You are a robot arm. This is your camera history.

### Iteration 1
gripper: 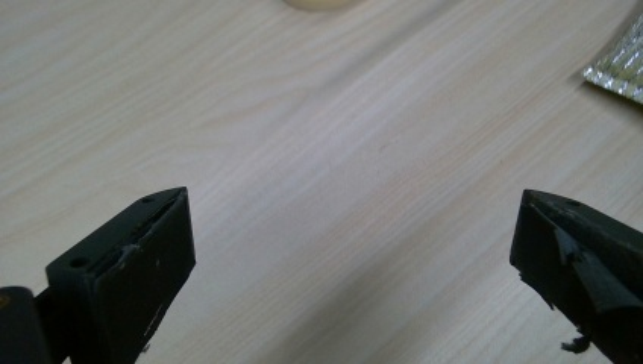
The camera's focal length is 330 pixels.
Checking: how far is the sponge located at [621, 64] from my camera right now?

~18.8 cm

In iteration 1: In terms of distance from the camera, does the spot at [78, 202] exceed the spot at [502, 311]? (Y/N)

Y

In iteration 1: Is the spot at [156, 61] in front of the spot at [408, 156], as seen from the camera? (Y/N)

N


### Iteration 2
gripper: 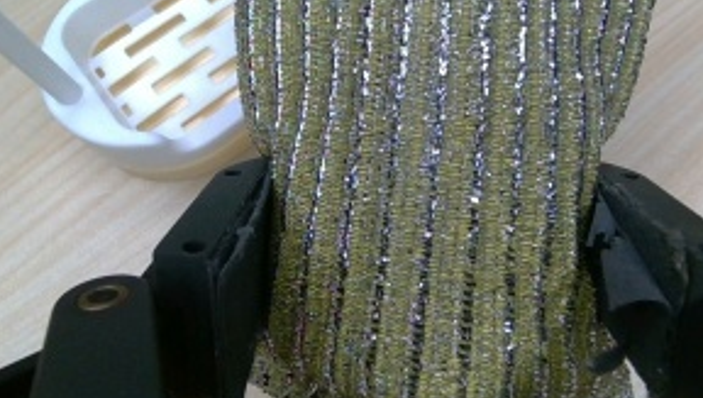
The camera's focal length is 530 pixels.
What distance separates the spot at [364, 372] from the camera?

~8.2 cm

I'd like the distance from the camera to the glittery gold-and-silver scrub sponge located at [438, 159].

~7.9 cm


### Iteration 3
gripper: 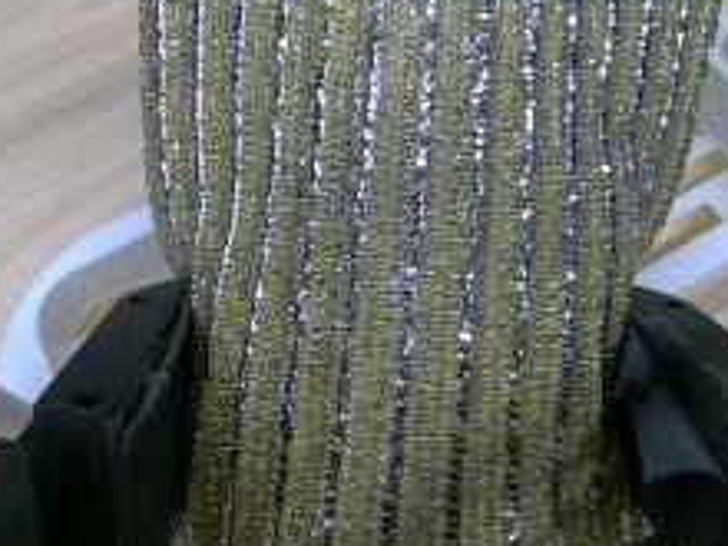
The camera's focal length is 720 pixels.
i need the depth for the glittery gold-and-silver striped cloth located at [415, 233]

~7.9 cm

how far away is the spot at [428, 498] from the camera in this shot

~7.9 cm

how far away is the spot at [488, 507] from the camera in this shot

~8.0 cm

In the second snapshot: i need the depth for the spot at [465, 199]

~7.9 cm

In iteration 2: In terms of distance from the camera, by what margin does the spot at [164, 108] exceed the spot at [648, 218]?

~9.6 cm


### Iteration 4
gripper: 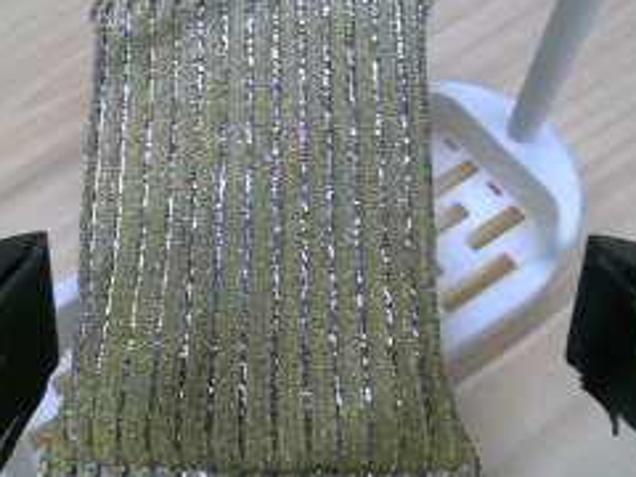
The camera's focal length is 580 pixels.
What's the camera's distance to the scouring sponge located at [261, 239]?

~13.2 cm

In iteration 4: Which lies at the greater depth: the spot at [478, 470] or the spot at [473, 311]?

The spot at [473, 311]

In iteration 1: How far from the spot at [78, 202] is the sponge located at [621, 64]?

~31.8 cm


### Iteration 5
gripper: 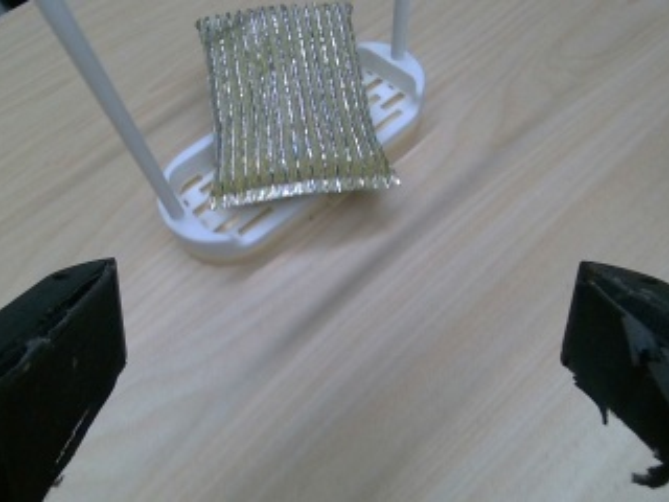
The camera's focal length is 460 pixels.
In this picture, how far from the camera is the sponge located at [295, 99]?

~24.2 cm

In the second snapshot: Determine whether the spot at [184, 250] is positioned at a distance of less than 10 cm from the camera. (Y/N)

Y

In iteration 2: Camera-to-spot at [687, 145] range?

~15.8 cm

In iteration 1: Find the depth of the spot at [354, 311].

~15.4 cm

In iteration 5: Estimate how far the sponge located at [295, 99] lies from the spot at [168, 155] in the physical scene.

~9.1 cm

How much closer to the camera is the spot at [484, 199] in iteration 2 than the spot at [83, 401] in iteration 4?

3.9 cm

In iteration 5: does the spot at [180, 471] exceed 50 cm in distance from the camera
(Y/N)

N

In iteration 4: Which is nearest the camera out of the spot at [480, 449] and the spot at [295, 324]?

The spot at [295, 324]

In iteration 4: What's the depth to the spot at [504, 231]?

~15.6 cm

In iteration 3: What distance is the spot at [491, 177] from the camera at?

~7.9 cm

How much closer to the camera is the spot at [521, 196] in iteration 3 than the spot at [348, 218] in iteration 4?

5.6 cm

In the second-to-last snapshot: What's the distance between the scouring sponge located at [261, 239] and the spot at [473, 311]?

~5.5 cm

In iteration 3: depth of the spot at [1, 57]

~19.4 cm

